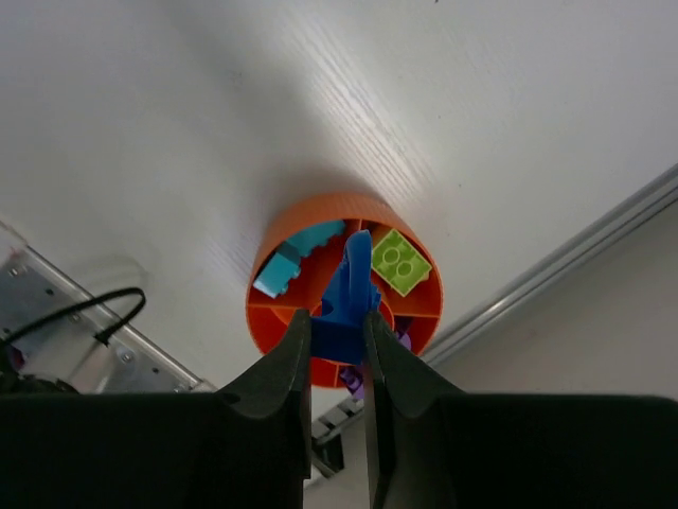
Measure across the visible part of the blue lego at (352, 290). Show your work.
Real size ≈ 4.7 cm
Opposite edges: (331, 360), (369, 235)
Size in pixels = √((369 − 331)² + (360 − 235)²) = 131 px
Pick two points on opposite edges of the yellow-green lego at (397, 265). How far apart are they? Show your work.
Real size ≈ 3.2 cm
Opposite edges: (383, 280), (415, 248)
Size in pixels = √((415 − 383)² + (280 − 248)²) = 45 px
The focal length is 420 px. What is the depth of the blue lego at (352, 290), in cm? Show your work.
Distance from the camera = focal length × real size ÷ size in pixels = 420 × 4.7 ÷ 131 = 15.1 cm
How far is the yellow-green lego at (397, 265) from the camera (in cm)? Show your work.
Distance from the camera = focal length × real size ÷ size in pixels = 420 × 3.2 ÷ 45 = 29.9 cm
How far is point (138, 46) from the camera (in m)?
0.31
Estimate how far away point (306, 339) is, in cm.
11.3
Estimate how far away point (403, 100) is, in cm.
34.4
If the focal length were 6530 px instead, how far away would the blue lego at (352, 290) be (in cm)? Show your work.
Distance from the camera = focal length × real size ÷ size in pixels = 6530 × 4.7 ÷ 131 = 234.3 cm
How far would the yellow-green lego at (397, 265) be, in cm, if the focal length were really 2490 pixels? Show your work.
Distance from the camera = focal length × real size ÷ size in pixels = 2490 × 3.2 ÷ 45 = 177.1 cm
